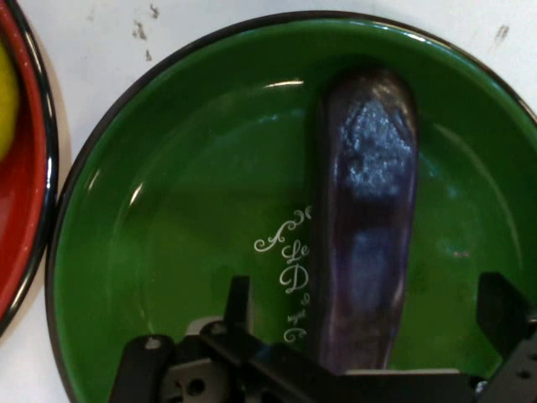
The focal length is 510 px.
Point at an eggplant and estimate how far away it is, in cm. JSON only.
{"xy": [368, 219], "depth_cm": 20.7}
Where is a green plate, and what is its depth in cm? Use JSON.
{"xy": [127, 211], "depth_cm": 23.2}
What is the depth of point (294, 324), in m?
0.238
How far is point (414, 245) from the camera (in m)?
0.241
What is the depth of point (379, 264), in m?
0.206
